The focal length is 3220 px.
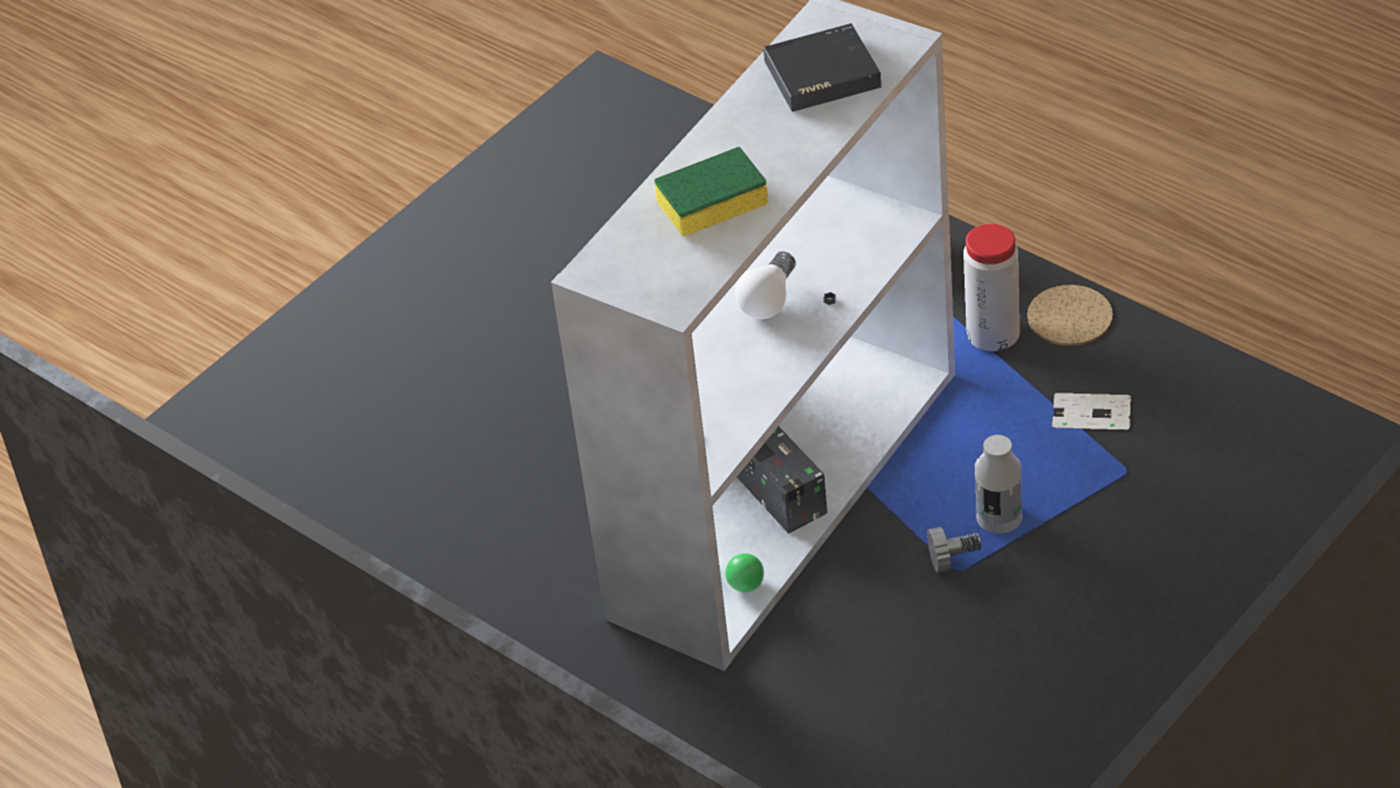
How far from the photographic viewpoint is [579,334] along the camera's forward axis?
3174 mm

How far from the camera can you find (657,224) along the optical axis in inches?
125.59

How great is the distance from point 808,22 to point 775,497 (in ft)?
1.72

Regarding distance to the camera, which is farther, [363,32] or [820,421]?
[363,32]

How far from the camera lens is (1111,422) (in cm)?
364.1

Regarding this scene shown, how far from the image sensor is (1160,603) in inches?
135.81

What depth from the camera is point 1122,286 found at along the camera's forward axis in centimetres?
469.3

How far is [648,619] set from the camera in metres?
3.45

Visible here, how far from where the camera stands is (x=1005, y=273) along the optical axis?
3648 mm

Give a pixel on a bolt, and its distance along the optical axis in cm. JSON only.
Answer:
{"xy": [949, 547], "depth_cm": 348.7}

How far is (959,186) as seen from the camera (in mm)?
4877

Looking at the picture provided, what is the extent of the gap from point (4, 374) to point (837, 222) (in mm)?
922

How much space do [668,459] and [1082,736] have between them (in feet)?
1.72

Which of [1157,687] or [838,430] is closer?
[1157,687]

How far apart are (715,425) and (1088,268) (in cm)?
151.9

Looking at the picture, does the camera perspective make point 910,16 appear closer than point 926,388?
No

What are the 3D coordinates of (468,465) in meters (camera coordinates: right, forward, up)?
(-0.264, 3.682, -0.082)

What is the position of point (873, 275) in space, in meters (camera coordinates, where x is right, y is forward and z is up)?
(0.187, 3.468, 0.128)

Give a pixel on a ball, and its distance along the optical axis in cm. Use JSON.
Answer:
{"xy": [744, 572], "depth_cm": 345.9}
